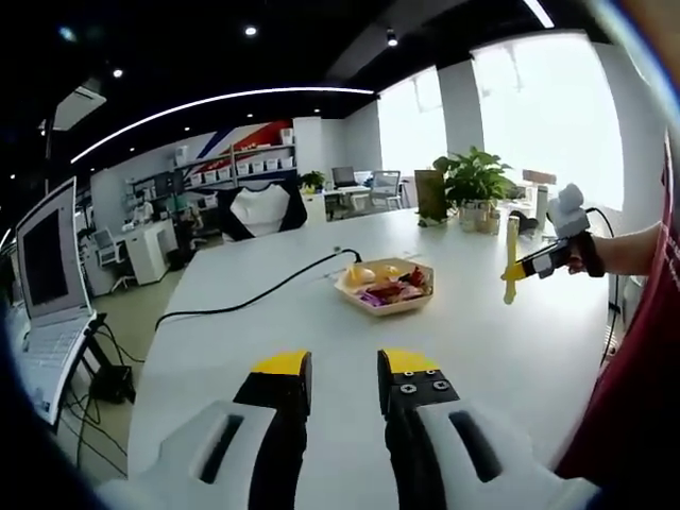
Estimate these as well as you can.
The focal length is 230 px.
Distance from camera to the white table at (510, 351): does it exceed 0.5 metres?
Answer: nope
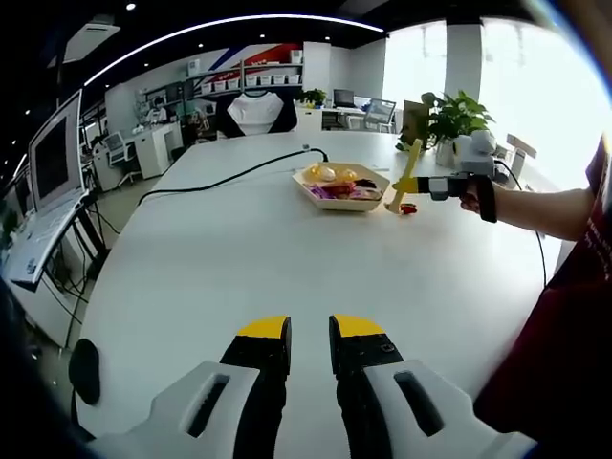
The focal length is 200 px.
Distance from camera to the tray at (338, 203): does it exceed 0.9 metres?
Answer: nope
